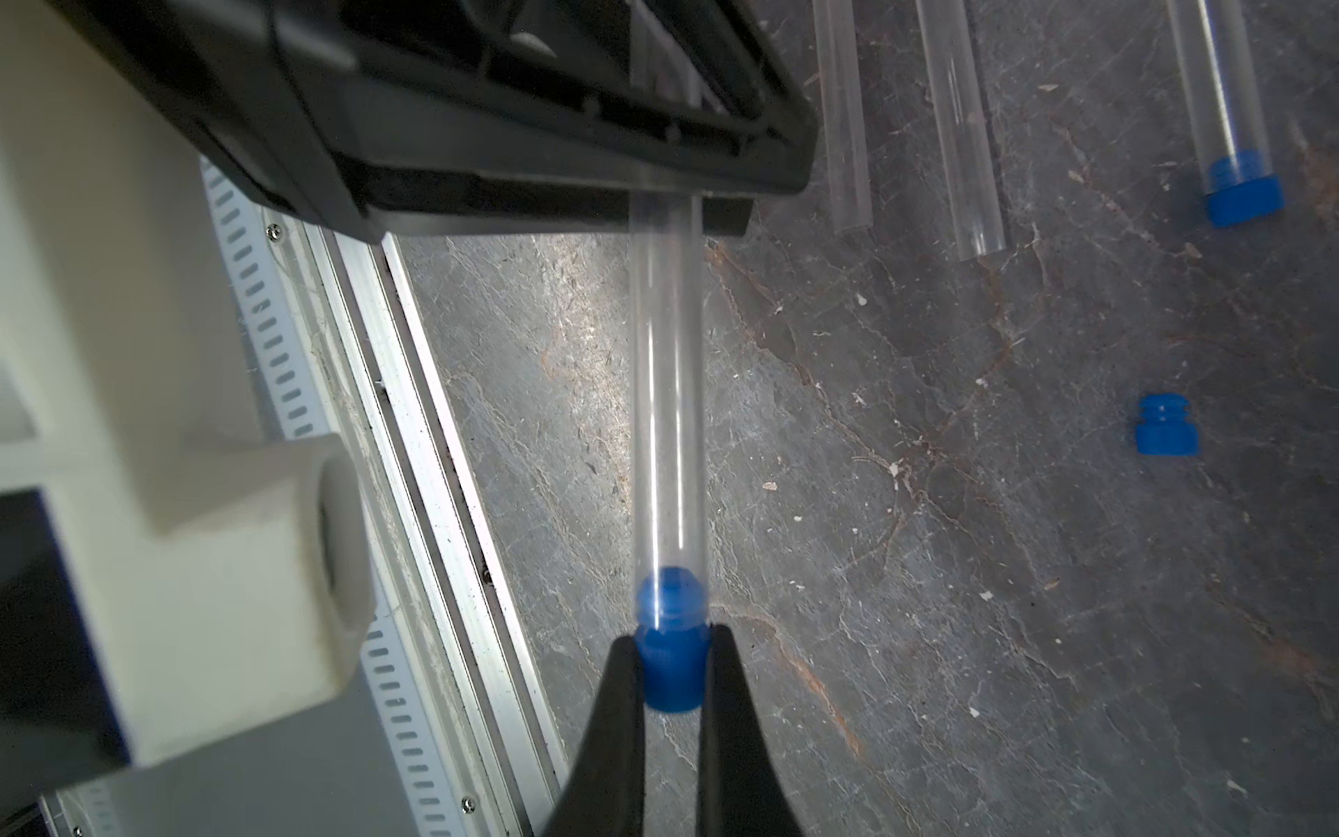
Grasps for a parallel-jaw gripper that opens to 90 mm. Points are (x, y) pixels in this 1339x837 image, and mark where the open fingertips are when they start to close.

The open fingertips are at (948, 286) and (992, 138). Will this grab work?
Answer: No

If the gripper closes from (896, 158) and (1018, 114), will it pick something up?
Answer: No

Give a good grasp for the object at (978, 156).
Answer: [[917, 217], [1016, 171]]

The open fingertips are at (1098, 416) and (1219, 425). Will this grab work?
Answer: Yes

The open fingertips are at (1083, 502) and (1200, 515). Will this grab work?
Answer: No

